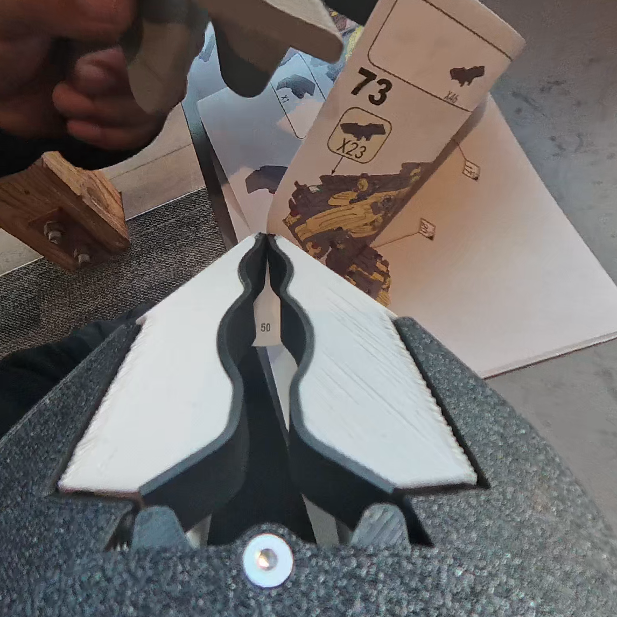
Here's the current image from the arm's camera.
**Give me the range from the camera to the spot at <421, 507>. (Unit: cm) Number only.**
6.5

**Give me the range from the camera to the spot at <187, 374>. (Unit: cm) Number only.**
8.2

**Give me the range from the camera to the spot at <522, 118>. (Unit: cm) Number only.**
19.6

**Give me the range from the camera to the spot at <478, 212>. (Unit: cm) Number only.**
18.2

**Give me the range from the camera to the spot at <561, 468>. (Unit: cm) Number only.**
7.2

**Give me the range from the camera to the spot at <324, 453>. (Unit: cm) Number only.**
7.1

